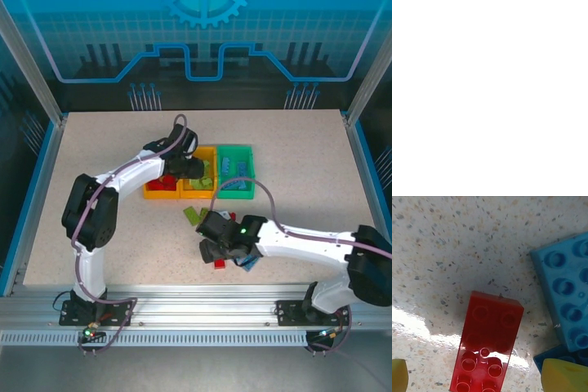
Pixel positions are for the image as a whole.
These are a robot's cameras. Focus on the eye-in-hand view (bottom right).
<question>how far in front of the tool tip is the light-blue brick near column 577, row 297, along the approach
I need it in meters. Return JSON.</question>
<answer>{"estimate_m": 0.033}</answer>
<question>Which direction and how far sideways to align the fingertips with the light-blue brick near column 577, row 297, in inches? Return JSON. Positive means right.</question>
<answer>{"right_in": 2.3}</answer>
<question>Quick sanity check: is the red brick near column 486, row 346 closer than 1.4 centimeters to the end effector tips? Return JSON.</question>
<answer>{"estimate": false}</answer>
